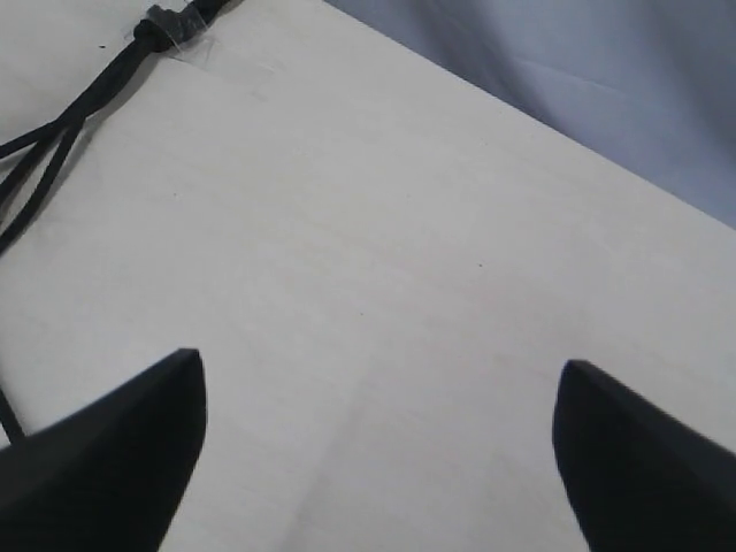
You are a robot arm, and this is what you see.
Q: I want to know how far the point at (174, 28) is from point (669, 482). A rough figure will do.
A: about 40cm
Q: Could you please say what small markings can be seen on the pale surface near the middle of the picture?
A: A few tiny dark specks.
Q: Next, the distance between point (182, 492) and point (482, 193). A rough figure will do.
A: about 34cm
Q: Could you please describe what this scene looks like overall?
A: The view shows a mostly bare, pale surface, with a bluish-grey area across the upper right corner. Black cables run along the left side, and two dark, blurry gripper fingers reach in from the bottom corners.
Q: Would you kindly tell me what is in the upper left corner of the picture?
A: It is a bundle of black cables held together with clear tape.
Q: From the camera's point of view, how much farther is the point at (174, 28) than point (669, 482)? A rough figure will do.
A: about 31cm
